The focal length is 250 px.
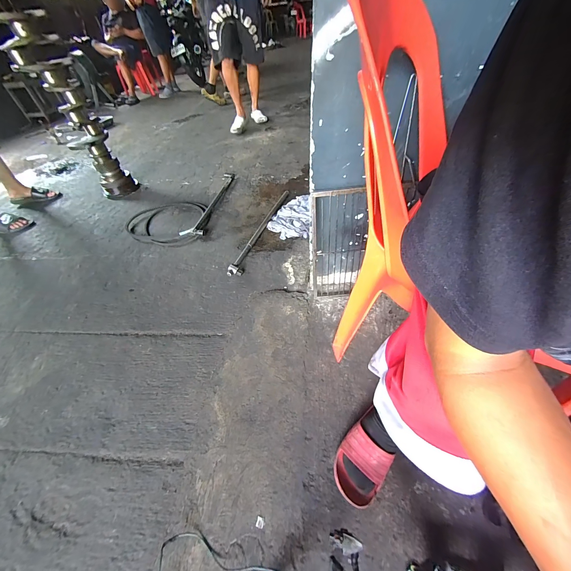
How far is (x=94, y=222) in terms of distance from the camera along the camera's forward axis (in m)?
1.47

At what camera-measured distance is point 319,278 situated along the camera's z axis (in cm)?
99.5

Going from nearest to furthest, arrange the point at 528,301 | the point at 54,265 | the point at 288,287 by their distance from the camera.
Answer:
1. the point at 528,301
2. the point at 288,287
3. the point at 54,265

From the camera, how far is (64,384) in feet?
2.89

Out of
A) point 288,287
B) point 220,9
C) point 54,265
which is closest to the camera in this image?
point 288,287

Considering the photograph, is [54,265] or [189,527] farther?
[54,265]

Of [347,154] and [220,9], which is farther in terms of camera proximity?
[220,9]

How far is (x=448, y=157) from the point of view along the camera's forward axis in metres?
0.15

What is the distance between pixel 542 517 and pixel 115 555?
3.018 feet

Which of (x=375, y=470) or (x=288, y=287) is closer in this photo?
(x=375, y=470)

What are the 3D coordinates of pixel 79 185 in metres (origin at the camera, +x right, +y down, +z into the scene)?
(-1.453, -0.704, 1.793)

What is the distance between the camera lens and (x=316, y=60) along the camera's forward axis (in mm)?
502

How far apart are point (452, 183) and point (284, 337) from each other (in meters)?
0.76

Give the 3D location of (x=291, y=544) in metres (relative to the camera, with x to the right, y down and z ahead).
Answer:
(0.012, 0.537, 0.527)

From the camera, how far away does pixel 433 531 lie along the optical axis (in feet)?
1.70

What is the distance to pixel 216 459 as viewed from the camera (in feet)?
2.27

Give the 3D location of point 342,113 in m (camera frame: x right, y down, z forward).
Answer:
(0.127, -0.381, 0.565)

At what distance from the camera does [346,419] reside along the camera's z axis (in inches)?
26.31

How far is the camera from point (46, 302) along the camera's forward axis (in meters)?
1.10

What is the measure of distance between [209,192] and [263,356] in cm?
116.0

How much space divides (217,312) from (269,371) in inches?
13.64

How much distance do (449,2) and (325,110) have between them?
252mm

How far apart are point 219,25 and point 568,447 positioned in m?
2.52
